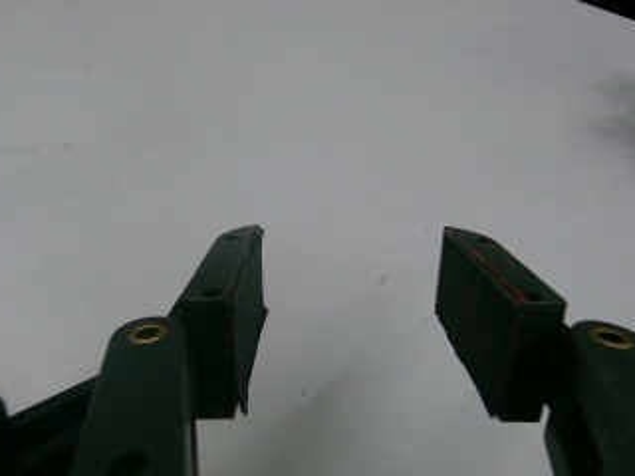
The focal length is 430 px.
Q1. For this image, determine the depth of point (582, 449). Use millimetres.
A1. 61 millimetres.

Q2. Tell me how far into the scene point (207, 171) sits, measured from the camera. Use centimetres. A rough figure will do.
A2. 19 centimetres.

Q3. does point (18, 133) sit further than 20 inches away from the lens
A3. No.

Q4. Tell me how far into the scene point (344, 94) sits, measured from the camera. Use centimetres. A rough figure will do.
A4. 25 centimetres.

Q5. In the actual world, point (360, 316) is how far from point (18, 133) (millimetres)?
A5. 174 millimetres.

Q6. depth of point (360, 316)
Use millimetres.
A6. 153 millimetres.

